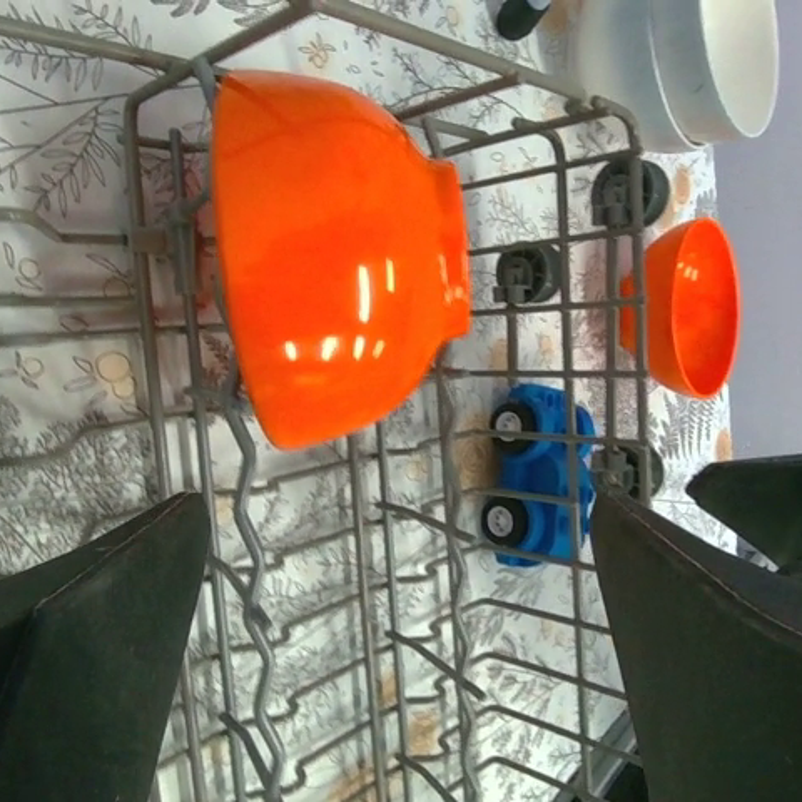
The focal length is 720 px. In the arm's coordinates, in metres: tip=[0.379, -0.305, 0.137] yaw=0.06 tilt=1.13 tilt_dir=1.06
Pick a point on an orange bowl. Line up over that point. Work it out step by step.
Orange bowl: at (338, 209)
Going straight down, the gripper lands at: (119, 462)
Gap right in the image ≈ 0.008 m
Gap up in the image ≈ 0.067 m
Image right, in the arm's axes = (cos(yaw), sin(yaw)) = (cos(0.06), sin(0.06)) = (0.998, 0.060)
Image up, in the arm's axes = (-sin(yaw), cos(yaw)) = (-0.060, 0.998)
Move = gap right * image right + gap up * image up = 0.008 * (0.998, 0.060) + 0.067 * (-0.060, 0.998) = (0.004, 0.067) m
New position = tip + move = (0.379, -0.305) + (0.004, 0.067) = (0.383, -0.238) m
Distance to move = sqrt(0.004^2 + 0.067^2) = 0.067 m
Lined up before moving (within 0.02 m)? 0.067 >= 0.02, so no
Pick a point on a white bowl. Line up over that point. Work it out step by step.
White bowl: at (712, 34)
Going straight down, the gripper lands at: (119, 462)
Gap right in the image ≈ 0.256 m
Gap up in the image ≈ 0.203 m
Image right, in the arm's axes = (cos(yaw), sin(yaw)) = (cos(0.06), sin(0.06)) = (0.998, 0.060)
Image up, in the arm's axes = (-sin(yaw), cos(yaw)) = (-0.060, 0.998)
Move = gap right * image right + gap up * image up = 0.256 * (0.998, 0.060) + 0.203 * (-0.060, 0.998) = (0.243, 0.218) m
New position = tip + move = (0.379, -0.305) + (0.243, 0.218) = (0.622, -0.087) m
Distance to move = sqrt(0.243^2 + 0.218^2) = 0.326 m
Lined up before moving (within 0.02 m)? 0.326 >= 0.02, so no
